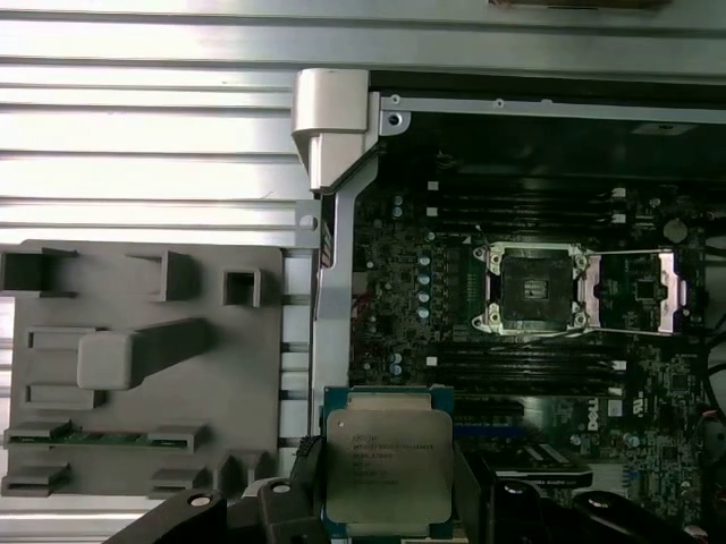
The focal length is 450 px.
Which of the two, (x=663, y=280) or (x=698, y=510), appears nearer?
(x=663, y=280)

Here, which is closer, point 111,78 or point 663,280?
point 663,280

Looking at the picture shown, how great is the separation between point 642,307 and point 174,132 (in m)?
0.415

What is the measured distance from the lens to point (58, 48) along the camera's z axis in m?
0.376

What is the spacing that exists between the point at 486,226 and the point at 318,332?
206 millimetres

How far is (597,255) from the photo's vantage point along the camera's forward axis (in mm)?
356

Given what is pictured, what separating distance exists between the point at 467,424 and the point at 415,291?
114mm

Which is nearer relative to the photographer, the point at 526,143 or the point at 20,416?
the point at 526,143

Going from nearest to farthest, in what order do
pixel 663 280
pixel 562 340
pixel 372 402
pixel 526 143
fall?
1. pixel 372 402
2. pixel 526 143
3. pixel 663 280
4. pixel 562 340

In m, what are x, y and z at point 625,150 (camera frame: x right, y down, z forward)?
(0.174, -0.084, 0.293)

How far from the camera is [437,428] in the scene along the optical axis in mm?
152

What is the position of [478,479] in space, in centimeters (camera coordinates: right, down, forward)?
(3.2, 5.5, 12.1)

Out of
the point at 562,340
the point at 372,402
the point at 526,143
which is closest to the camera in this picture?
the point at 372,402

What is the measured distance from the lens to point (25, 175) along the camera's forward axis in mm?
374

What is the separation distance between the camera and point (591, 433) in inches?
14.18

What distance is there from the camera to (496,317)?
0.359m

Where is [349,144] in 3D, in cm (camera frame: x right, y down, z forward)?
(-0.6, -6.3, 21.3)

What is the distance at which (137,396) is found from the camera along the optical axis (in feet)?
1.199

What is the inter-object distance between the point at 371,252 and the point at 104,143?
0.799 ft

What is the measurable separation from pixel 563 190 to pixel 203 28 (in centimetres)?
33.0

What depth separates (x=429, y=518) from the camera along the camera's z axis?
151 millimetres

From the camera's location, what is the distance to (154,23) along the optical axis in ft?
1.241

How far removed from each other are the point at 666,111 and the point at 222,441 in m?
0.370
